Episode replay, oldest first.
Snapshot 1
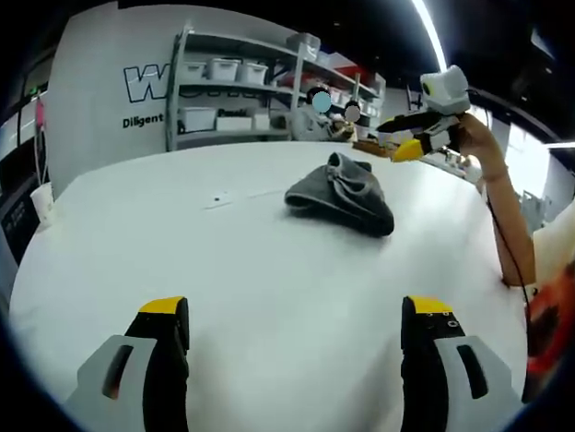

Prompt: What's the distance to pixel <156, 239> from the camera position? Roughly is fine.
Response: 22 cm

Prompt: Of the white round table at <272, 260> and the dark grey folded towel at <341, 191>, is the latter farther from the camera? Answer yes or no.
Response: Yes

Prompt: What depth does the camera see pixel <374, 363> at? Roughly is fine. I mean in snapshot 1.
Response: 11 cm

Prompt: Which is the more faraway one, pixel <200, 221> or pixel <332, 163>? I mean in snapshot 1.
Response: Pixel <332, 163>

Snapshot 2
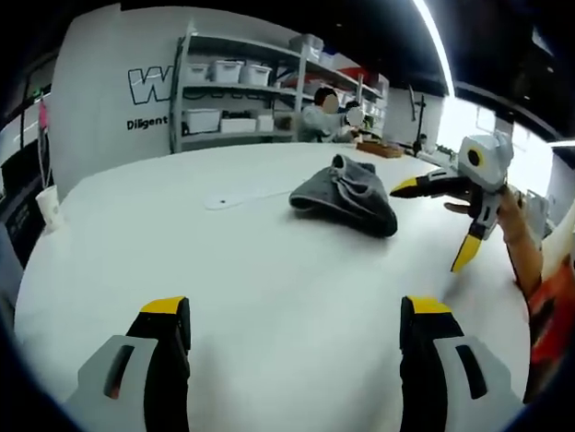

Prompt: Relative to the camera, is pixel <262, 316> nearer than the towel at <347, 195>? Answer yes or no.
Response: Yes

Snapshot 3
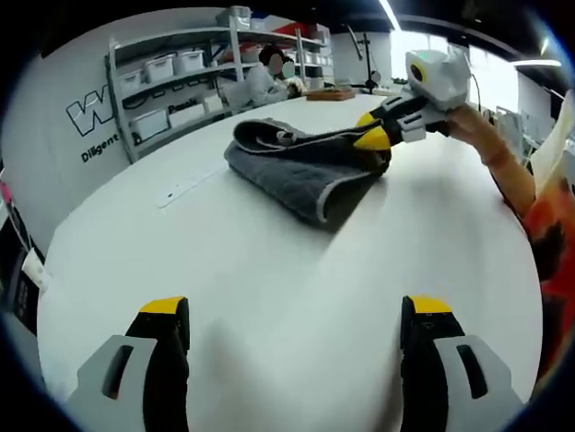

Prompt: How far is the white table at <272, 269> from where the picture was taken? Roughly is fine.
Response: 17 cm

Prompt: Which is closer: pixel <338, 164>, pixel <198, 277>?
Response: Pixel <198, 277>

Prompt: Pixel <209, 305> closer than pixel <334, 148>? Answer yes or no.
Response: Yes

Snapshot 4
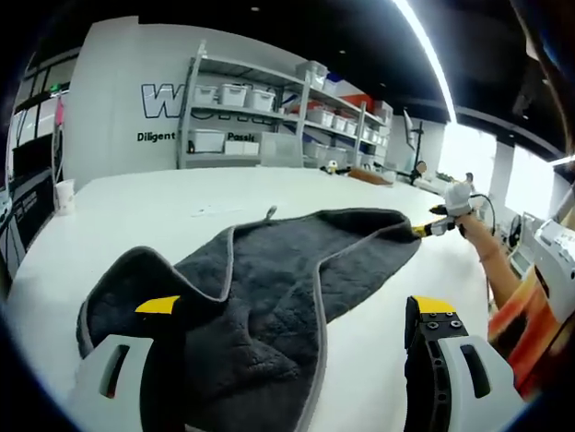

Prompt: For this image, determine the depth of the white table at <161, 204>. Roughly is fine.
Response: 44 cm

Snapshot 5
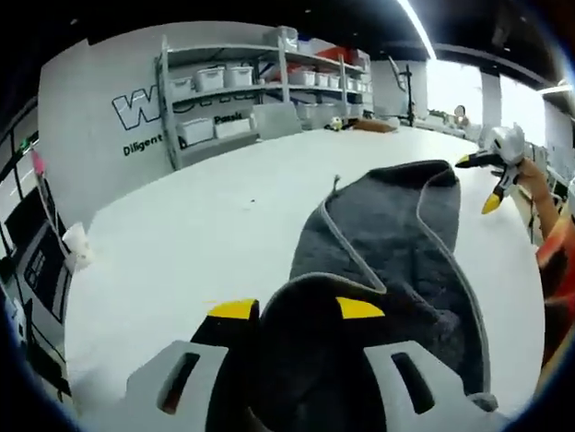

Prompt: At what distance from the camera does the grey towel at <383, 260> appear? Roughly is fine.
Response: 21 cm

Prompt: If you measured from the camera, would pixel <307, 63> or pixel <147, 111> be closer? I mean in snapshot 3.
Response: Pixel <147, 111>

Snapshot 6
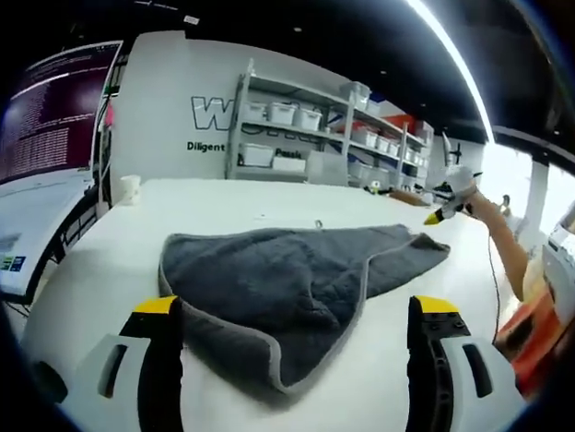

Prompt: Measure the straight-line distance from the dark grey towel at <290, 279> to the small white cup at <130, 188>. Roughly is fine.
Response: 55 cm

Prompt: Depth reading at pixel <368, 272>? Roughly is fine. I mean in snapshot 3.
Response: 16 cm

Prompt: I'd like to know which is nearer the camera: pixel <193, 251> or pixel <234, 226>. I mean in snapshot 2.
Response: Pixel <193, 251>

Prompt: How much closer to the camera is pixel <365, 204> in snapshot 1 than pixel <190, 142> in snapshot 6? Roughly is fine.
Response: 201 cm

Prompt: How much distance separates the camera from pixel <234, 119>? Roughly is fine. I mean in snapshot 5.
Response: 254 cm

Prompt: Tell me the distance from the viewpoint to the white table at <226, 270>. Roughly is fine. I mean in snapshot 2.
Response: 21 cm

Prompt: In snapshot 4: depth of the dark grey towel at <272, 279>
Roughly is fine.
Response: 24 cm

